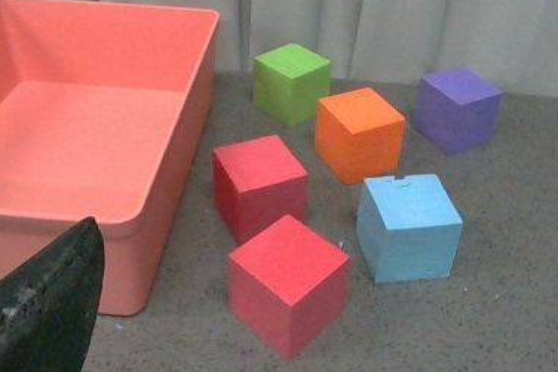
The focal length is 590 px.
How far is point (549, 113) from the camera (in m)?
0.69
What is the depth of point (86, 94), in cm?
66.9
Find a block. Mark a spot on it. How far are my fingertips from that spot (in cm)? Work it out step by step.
Where the fingertips would meet: pixel (351, 240), depth ≈ 10.2 cm
Block: pixel (287, 273), depth ≈ 38.8 cm
Forward = object depth − fingertip depth = 38.8 − 10.2 = 28.6 cm
Right of the fingertips ≈ -1.3 cm
Down from the fingertips ≈ 7.3 cm
Straight-line distance = √(forward² + right² + down²) = √(28.6² + (-1.3)² + 7.3²) = 29.5 cm
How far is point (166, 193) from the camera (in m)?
0.45
